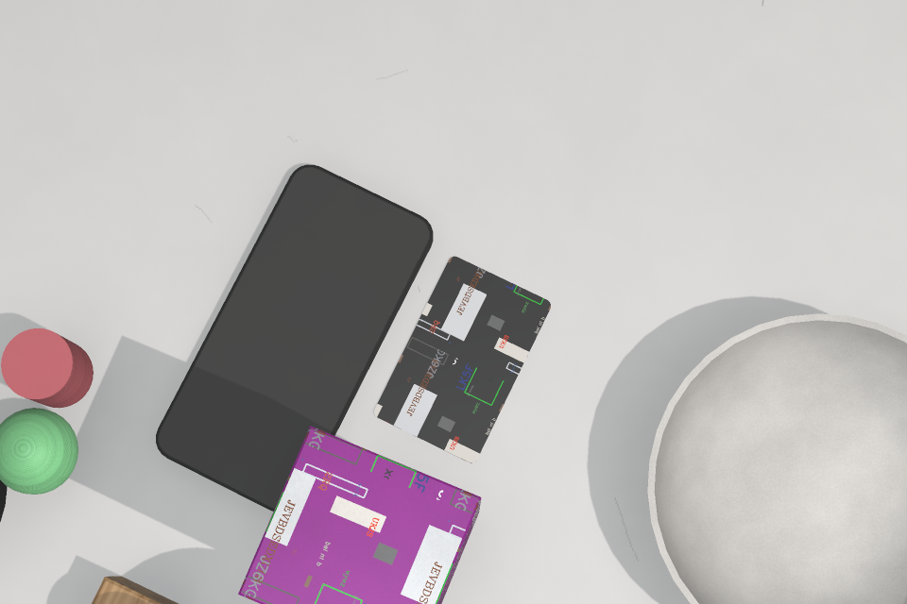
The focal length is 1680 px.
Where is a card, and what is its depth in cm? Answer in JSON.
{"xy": [462, 359], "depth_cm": 79.9}
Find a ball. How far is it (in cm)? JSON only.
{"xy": [36, 451], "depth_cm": 75.6}
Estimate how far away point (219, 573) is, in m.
0.786
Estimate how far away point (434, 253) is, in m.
0.808
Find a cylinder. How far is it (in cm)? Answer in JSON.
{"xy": [46, 368], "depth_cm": 75.9}
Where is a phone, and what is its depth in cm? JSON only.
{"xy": [294, 333], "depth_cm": 79.4}
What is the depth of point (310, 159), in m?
0.816
